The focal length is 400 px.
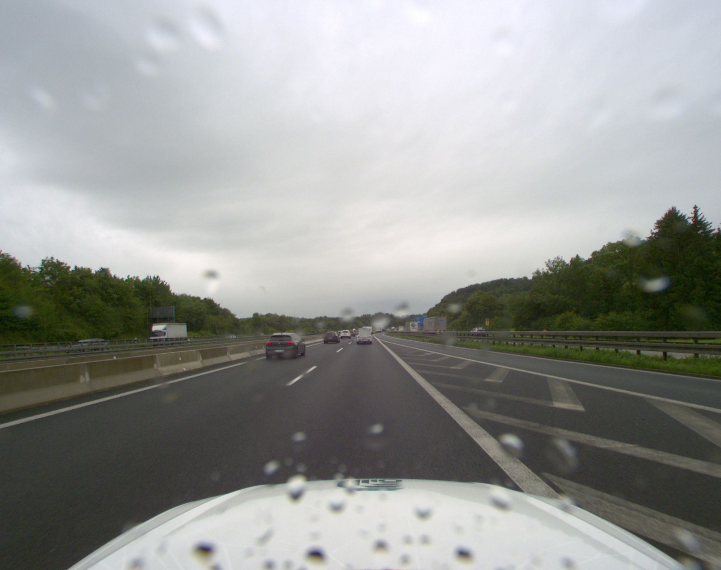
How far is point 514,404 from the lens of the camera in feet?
25.2

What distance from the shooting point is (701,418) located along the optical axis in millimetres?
6211

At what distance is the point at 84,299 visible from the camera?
210ft

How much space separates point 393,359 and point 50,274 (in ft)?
222

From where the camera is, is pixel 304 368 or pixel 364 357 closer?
pixel 304 368

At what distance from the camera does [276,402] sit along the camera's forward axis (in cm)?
847

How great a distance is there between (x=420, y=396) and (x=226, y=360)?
543 inches

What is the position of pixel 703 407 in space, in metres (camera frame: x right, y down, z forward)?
(6.24, 2.21, 7.01)

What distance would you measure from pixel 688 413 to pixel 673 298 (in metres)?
65.5

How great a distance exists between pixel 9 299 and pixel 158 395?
2200 inches

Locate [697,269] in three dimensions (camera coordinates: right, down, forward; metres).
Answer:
(47.89, -1.99, 56.82)

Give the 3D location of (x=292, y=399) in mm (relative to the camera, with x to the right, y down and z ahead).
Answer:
(-1522, 2532, 8663)

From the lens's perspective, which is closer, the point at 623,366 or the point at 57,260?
the point at 623,366

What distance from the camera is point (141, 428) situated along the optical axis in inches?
243

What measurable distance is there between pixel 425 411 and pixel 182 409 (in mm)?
4823

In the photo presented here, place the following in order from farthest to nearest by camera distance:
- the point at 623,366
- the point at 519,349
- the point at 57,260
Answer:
1. the point at 57,260
2. the point at 519,349
3. the point at 623,366

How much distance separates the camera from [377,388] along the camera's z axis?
1019 centimetres

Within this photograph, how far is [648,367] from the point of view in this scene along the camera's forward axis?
45.0ft

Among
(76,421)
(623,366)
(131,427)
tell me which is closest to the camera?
(131,427)

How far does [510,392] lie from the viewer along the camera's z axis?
30.3 ft

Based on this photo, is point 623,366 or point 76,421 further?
point 623,366

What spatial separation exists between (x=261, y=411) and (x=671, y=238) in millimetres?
73833

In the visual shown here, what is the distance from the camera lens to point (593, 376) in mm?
11858
